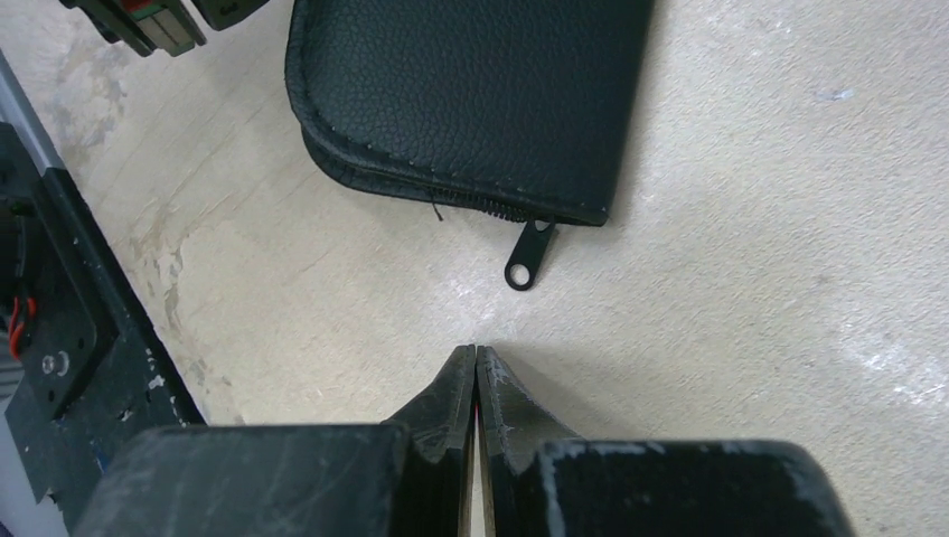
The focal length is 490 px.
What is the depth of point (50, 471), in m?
0.262
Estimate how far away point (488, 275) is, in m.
0.155
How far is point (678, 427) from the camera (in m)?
0.127
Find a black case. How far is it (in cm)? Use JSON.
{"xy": [462, 95], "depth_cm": 12.5}
